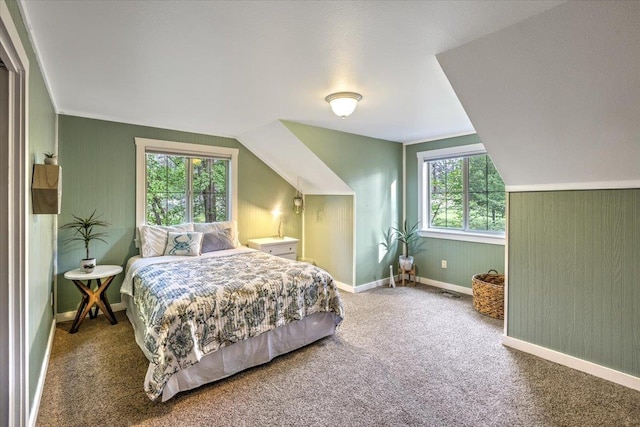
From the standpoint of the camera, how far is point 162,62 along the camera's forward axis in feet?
7.17

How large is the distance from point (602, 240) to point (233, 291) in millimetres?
2805

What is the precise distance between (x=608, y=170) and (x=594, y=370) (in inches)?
58.5

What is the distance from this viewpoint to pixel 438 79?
95.7 inches

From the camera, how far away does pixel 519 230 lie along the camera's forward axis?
278cm

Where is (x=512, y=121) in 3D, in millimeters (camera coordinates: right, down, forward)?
(1382, -661, 2268)

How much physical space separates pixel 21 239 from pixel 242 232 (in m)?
3.11

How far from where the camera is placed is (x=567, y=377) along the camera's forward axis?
2.34 m

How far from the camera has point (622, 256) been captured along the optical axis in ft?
7.48

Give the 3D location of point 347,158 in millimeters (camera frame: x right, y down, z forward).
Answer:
(377, -755, 4332)

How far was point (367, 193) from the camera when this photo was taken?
4.59 m

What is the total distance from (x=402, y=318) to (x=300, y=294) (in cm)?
137

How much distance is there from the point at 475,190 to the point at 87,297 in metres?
4.77

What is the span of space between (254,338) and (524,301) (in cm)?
232

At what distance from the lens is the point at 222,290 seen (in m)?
2.42

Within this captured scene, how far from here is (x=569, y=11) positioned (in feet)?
4.99

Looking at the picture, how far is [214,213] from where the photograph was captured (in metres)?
4.49

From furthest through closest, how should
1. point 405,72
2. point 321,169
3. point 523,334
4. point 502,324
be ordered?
1. point 321,169
2. point 502,324
3. point 523,334
4. point 405,72

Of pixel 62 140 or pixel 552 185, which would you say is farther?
pixel 62 140

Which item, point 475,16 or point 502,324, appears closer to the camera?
point 475,16

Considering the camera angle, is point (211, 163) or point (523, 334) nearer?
point (523, 334)

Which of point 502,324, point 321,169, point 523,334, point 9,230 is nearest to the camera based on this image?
point 9,230

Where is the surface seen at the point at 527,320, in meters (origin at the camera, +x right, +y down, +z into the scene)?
(1.79, 0.92, 2.73)
